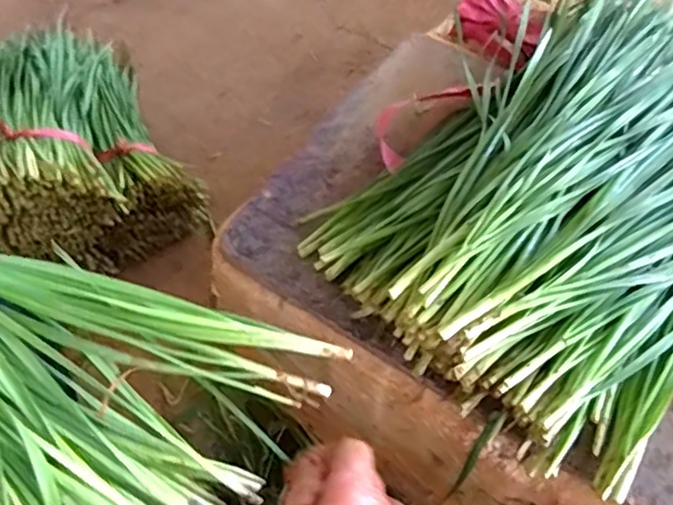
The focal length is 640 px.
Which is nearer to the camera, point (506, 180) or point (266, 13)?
point (506, 180)

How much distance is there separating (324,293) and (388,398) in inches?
3.58

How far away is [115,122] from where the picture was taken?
887mm

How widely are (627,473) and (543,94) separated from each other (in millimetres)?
271

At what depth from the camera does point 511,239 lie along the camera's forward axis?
1.276 feet

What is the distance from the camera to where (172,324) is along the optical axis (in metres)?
0.316

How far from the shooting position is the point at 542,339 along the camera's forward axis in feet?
1.247

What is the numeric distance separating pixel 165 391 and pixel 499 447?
0.459m

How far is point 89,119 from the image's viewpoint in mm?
857

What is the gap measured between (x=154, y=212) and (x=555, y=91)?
0.532 metres

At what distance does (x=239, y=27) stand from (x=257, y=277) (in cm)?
75.0

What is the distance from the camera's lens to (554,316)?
378 millimetres

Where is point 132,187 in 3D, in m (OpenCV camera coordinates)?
(-0.242, -0.075, 0.800)

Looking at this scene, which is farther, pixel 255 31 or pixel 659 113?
pixel 255 31

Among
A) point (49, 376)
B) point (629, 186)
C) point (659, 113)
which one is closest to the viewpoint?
point (49, 376)

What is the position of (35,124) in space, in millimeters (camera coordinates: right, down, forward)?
(-339, -143, 777)

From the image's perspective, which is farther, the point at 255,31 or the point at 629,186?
the point at 255,31

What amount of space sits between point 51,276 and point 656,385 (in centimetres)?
35.4

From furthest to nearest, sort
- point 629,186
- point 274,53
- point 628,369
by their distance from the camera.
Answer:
point 274,53, point 629,186, point 628,369

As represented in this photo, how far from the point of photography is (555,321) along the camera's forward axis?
0.379 meters

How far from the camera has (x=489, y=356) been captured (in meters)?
0.367

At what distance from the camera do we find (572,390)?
1.173ft

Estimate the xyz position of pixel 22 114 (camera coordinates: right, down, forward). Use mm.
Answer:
(-358, -155, 786)
